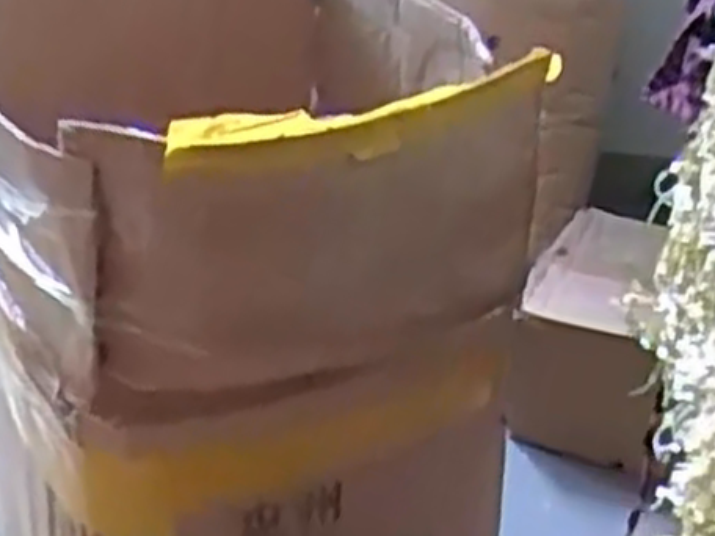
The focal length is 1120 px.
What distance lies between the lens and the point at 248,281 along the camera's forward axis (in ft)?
2.88

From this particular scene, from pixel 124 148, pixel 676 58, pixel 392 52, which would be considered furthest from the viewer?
pixel 392 52

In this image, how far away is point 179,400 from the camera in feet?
2.97

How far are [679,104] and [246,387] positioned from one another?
1.359 feet

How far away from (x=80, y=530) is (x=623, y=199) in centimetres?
125.8

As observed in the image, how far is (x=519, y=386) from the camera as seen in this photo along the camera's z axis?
1.47 metres

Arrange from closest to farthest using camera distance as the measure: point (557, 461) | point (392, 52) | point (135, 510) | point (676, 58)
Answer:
point (135, 510)
point (676, 58)
point (392, 52)
point (557, 461)

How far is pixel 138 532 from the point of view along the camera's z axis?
86.4 cm

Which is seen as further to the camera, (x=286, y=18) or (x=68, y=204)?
(x=286, y=18)

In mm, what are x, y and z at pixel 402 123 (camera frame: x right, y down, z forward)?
(32, -106, 817)

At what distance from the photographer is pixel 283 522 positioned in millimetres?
990

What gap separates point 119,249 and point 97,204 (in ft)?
0.15

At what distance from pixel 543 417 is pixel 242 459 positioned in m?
0.65

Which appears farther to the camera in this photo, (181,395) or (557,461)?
(557,461)

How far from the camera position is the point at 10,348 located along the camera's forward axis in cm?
95.7

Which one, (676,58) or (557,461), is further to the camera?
(557,461)

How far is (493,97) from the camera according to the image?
876 millimetres

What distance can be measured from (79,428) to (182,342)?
4.25 inches

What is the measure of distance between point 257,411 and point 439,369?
18.4 cm

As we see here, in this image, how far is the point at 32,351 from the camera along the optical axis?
0.93 meters

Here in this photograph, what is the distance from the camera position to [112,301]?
822 millimetres

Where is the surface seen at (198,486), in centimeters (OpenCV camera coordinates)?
(-13.2, 18.0, 92.1)

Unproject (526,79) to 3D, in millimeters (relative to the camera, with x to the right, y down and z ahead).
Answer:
(133, -151, 898)
